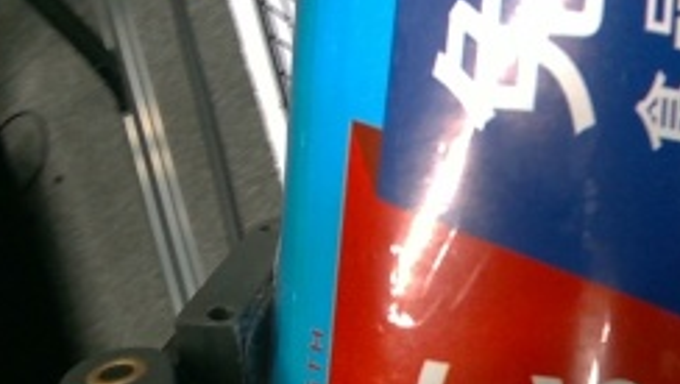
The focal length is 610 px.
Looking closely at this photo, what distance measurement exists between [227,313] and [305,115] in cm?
2.6

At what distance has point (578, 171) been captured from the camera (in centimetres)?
5.5

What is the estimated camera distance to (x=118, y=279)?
130.8 centimetres

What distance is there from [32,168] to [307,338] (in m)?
1.588

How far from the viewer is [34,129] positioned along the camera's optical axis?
4.958ft

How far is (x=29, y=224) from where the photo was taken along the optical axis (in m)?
1.426

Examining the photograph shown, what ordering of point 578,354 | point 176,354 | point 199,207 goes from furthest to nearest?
point 199,207, point 176,354, point 578,354

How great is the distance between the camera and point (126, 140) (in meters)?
1.350

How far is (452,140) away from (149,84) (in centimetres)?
134.3

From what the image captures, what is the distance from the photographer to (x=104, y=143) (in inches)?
54.54

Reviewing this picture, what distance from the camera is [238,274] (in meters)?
0.085

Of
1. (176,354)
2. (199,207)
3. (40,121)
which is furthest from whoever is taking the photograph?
(40,121)

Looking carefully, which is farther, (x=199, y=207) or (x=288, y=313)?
(x=199, y=207)

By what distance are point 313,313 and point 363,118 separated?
0.022 m

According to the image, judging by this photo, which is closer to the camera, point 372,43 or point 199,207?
point 372,43

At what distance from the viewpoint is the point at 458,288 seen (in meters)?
0.058

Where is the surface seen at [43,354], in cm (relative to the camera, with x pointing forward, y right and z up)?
(129.0, -57.8, -32.5)

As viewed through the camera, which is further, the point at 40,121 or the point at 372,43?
the point at 40,121

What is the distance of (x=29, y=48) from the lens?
61.39 inches

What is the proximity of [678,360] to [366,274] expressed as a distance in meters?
0.032

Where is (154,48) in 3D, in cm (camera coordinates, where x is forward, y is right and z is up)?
(132.7, -37.1, 29.3)

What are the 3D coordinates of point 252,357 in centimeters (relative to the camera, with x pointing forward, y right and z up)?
(7.6, -1.0, -2.0)
